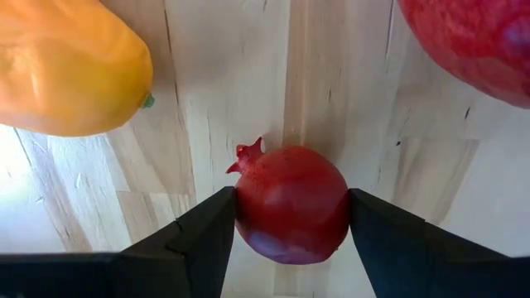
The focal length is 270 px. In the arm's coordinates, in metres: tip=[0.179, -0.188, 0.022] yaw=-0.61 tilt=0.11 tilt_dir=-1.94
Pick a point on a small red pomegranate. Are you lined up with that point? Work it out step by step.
Small red pomegranate: pixel (291, 204)
Going straight down, the gripper lands at: (292, 198)
Gap right in the image ≈ -0.002 m
Gap up in the image ≈ 0.008 m (as if seen from straight overhead; perspective puts the point's pixel below the landing spot)
Image right, in the arm's axes = (cos(yaw), sin(yaw)) = (cos(-0.61), sin(-0.61)) = (0.820, -0.573)
Image up, in the arm's axes = (-sin(yaw), cos(yaw)) = (0.573, 0.820)
Move = gap right × image right + gap up × image up = -0.002 × (0.820, -0.573) + 0.008 × (0.573, 0.820) = (0.003, 0.008) m
Target = tip + move = (0.179, -0.188) + (0.003, 0.008) = (0.182, -0.180) m
Distance to move = √(0.003² + 0.008²) = 0.009 m
Lined up (within 0.02 m)? 0.009 < 0.02, so yes
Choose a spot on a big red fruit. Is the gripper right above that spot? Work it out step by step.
Big red fruit: pixel (472, 41)
Going straight down, the gripper lands at: (292, 198)
Gap right in the image ≈ 0.029 m
Gap up in the image ≈ 0.062 m
Image right, in the arm's axes = (cos(yaw), sin(yaw)) = (cos(-0.61), sin(-0.61)) = (0.820, -0.573)
Image up, in the arm's axes = (-sin(yaw), cos(yaw)) = (0.573, 0.820)
Move = gap right × image right + gap up × image up = 0.029 × (0.820, -0.573) + 0.062 × (0.573, 0.820) = (0.059, 0.034) m
Target = tip + move = (0.179, -0.188) + (0.059, 0.034) = (0.238, -0.154) m
Distance to move = √(0.059² + 0.034²) = 0.068 m
Lined up (within 0.02 m)? 0.068 ≥ 0.02, so no
